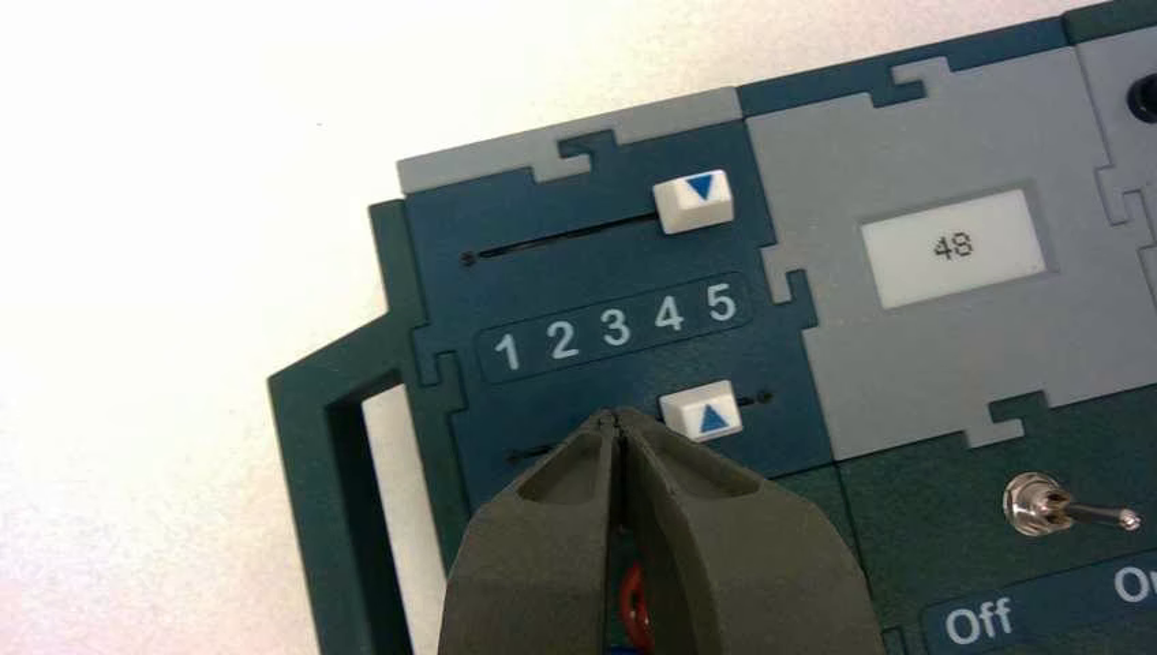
Q1. Ranked by vertical place in the image, with rank 1 nearest the top edge, which of the twin white slider near (692, 202) or the bottom slider near (700, 414) has the higher-numbered rank?
A1. The bottom slider

Q2. Scanning the photo from top to bottom, which of the bottom slider near (700, 414) or the twin white slider near (692, 202) would you reach first?
A2. The twin white slider

